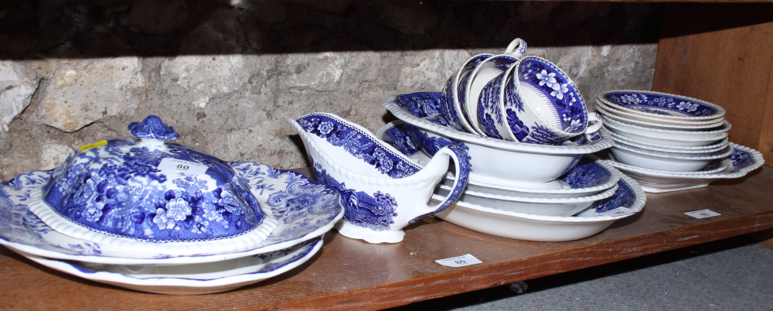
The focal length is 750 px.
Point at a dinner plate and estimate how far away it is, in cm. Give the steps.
Position in the image: (193, 277)
Opposite edges: (22, 254), (321, 247)
Span in pixels = sqrt((321 - 22)^2 + (254 - 247)^2) = 299 px
Actual span ≈ 24.4 cm
Depth = focal length * actual span / span in pixels = 750 * 24.4 / 299 = 61.2 cm
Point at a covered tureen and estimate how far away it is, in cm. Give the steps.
Position in the image: (152, 196)
Opposite edges: (34, 192), (270, 213)
Span in pixels = sqrt((270 - 34)^2 + (213 - 192)^2) = 237 px
Actual span ≈ 19.7 cm
Depth = focal length * actual span / span in pixels = 750 * 19.7 / 237 = 62.3 cm
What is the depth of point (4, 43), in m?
0.76
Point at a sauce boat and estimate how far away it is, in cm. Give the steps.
Position in the image: (376, 176)
Opposite edges: (288, 119), (446, 207)
Span in pixels = sqrt((446 - 288)^2 + (207 - 119)^2) = 181 px
Actual span ≈ 17.8 cm
Depth = focal length * actual span / span in pixels = 750 * 17.8 / 181 = 73.8 cm
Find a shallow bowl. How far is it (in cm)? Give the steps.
Position in the image: (495, 149)
Opposite edges: (383, 104), (610, 146)
Span in pixels = sqrt((610 - 383)^2 + (146 - 104)^2) = 231 px
Actual span ≈ 23.2 cm
Depth = focal length * actual span / span in pixels = 750 * 23.2 / 231 = 75.3 cm
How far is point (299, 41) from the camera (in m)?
0.90
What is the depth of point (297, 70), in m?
0.91
